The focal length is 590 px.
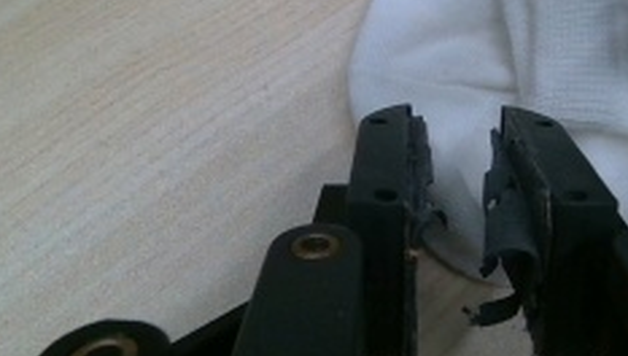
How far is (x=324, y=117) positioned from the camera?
0.120 m

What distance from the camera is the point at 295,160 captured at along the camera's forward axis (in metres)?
0.118

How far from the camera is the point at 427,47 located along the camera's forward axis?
11.4 cm

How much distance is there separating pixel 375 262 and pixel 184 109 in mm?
71

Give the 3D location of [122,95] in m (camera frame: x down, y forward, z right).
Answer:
(-0.017, 0.124, -0.038)

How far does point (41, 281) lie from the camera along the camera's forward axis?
0.112m

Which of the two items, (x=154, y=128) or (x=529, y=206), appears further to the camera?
(x=154, y=128)

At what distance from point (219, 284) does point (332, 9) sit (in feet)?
0.207

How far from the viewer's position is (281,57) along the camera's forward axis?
0.126 m

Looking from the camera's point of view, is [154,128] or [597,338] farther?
[154,128]

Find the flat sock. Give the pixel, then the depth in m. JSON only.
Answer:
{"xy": [537, 33], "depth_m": 0.107}

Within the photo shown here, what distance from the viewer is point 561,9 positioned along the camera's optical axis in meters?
0.109

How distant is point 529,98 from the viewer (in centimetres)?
10.6

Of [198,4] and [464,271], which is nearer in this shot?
[464,271]

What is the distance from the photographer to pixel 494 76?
0.363 ft

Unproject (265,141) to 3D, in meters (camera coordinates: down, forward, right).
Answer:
(-0.007, 0.119, -0.009)

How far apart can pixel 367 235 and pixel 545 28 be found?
6.8 centimetres
